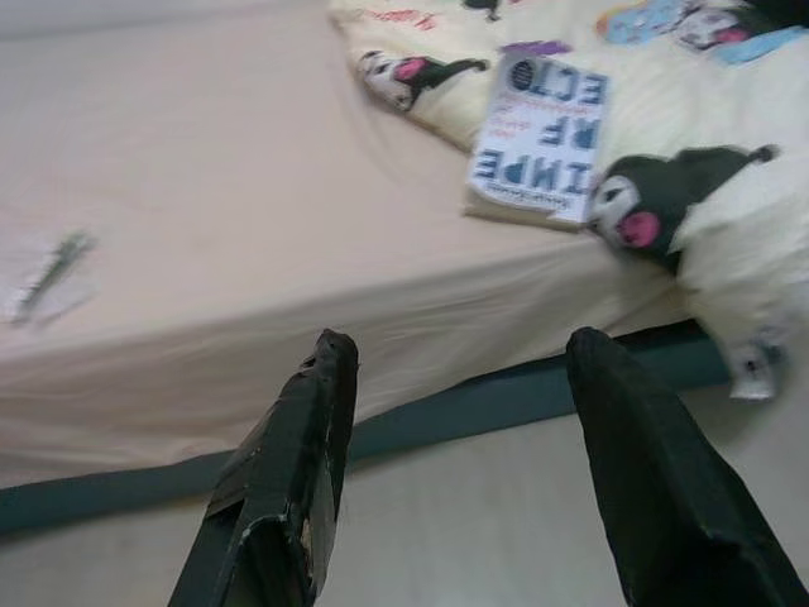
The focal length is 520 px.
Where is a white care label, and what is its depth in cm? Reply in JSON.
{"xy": [537, 139], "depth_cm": 60.9}
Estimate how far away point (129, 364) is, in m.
0.584
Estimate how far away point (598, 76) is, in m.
0.616
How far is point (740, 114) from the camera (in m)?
0.520
